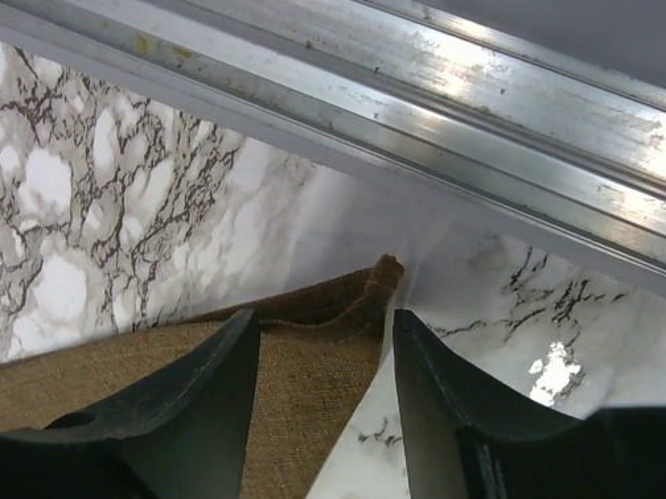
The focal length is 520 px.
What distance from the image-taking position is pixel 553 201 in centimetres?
15.4

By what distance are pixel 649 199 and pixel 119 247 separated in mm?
172

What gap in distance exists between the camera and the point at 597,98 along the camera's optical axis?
0.535ft

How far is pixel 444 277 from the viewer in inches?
5.92

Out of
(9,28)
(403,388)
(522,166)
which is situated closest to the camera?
(403,388)

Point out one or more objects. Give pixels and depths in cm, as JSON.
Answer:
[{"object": "aluminium rail", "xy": [448, 82], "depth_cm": 17.5}]

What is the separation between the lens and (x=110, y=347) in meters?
0.199

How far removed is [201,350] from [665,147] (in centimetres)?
15.2

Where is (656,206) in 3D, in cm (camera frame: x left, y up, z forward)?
(-9.0, 1.2, 14.1)

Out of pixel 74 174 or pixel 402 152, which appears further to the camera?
pixel 74 174

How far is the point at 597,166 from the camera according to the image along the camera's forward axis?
0.149 m

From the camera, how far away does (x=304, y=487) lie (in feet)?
0.630

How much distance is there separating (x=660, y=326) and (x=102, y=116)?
0.179 meters

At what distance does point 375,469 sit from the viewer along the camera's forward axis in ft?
0.604

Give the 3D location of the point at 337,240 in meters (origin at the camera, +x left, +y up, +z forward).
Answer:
(-0.001, 0.003, 0.158)

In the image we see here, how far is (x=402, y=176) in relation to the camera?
16.5cm

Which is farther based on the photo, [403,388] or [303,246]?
[303,246]

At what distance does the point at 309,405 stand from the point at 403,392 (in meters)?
0.059
